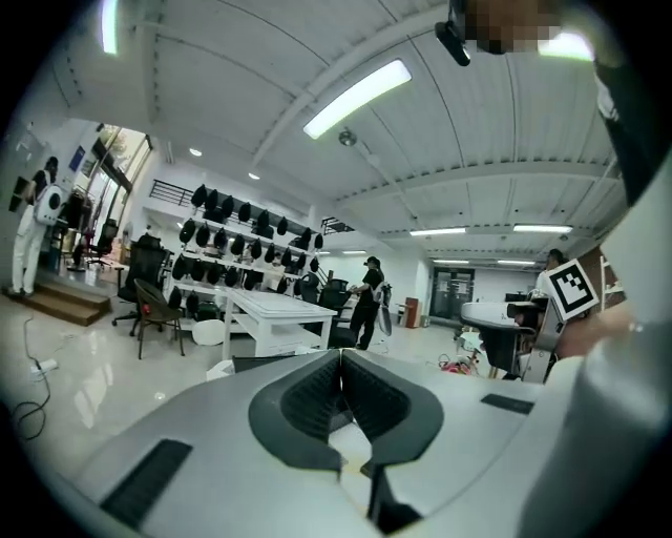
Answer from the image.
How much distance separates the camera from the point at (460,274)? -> Roughly 451 centimeters
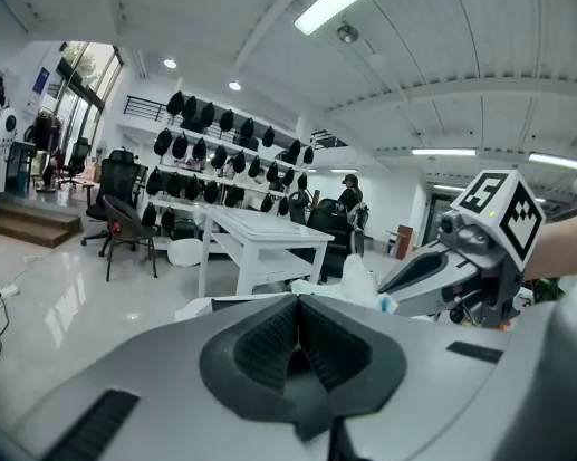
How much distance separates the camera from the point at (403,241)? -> Roughly 412 centimeters
